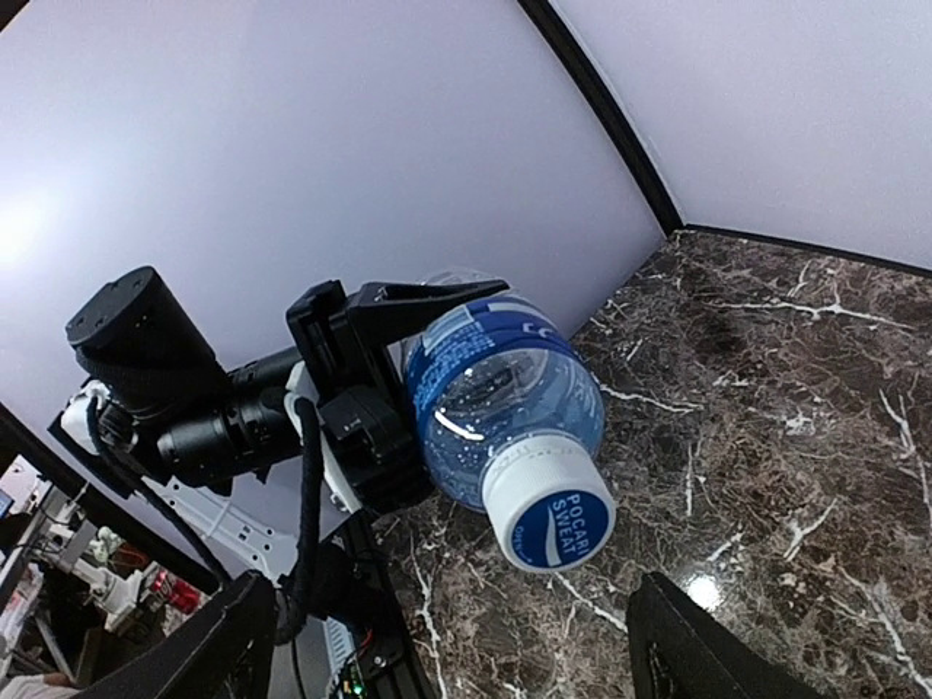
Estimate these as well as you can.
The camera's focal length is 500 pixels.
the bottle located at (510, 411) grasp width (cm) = 5.9
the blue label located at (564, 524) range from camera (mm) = 113
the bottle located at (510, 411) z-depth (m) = 0.147
